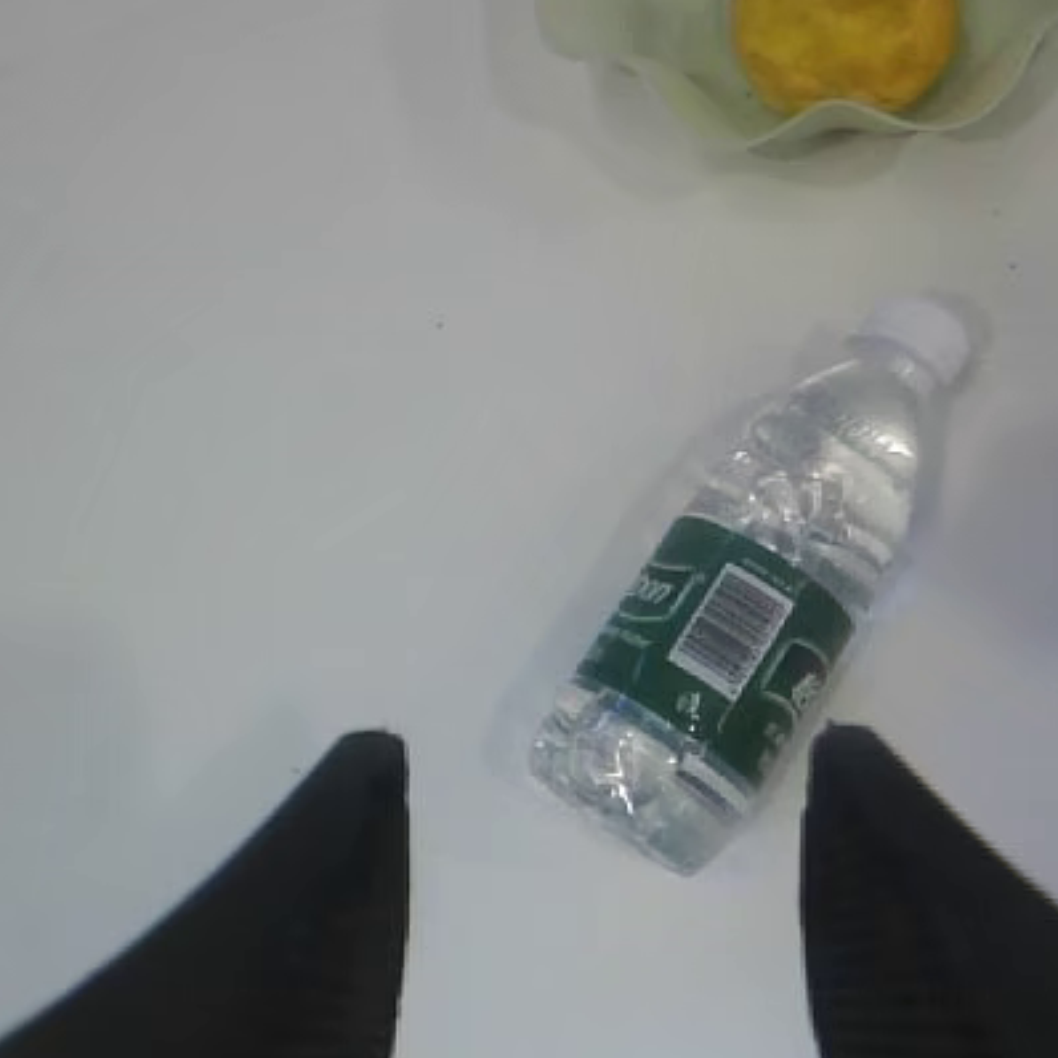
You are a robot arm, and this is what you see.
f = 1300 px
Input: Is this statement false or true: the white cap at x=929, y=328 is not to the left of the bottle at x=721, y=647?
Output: True.
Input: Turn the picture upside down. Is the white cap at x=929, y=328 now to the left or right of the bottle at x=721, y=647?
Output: Left.
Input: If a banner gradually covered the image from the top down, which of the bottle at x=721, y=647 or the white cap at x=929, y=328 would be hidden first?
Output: The white cap.
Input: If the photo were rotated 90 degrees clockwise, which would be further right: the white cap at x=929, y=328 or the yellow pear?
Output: The yellow pear.
